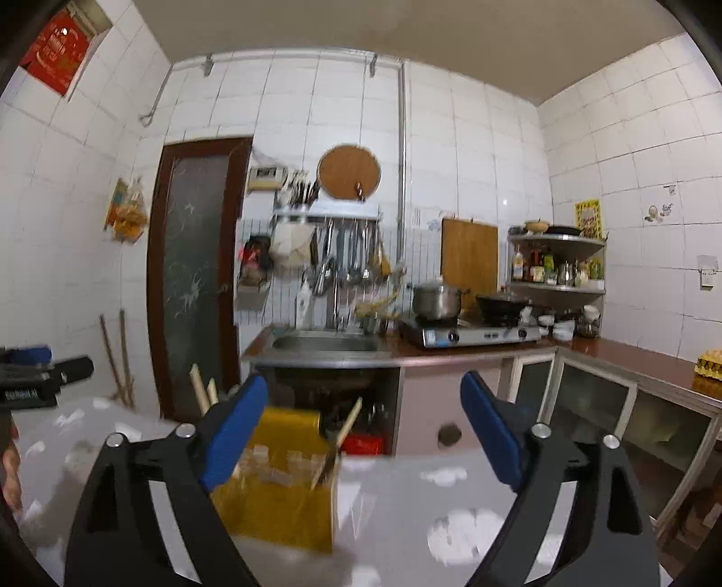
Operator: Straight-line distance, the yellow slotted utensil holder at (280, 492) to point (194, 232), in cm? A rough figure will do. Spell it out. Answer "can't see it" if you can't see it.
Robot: One hundred sixty centimetres
